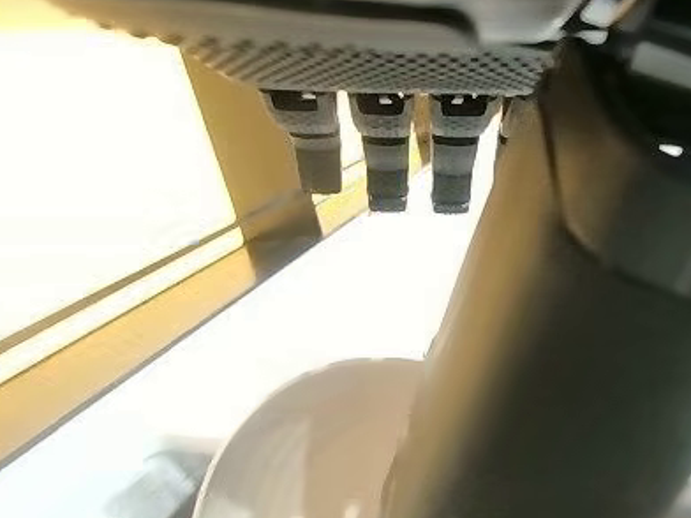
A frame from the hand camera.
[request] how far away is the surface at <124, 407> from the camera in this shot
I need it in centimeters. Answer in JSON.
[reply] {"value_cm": 43.1}
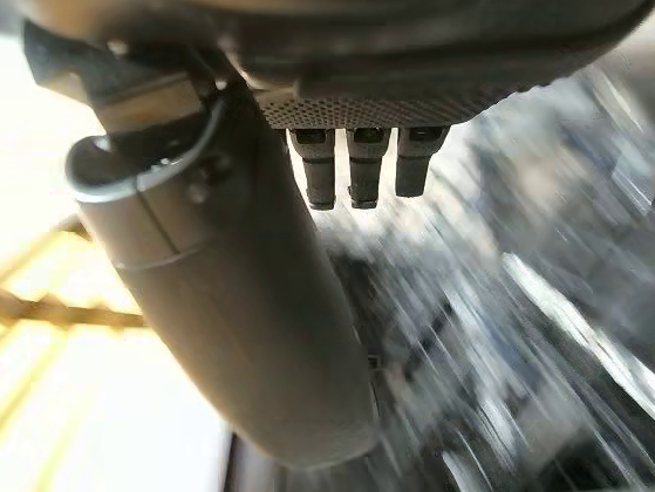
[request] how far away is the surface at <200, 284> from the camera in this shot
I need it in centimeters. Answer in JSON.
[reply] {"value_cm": 6.1}
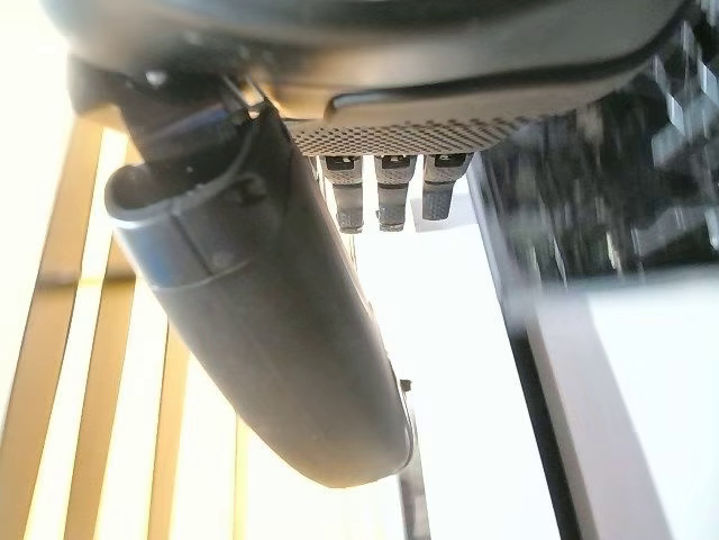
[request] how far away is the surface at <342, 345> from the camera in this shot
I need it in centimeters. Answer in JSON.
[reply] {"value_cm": 6.8}
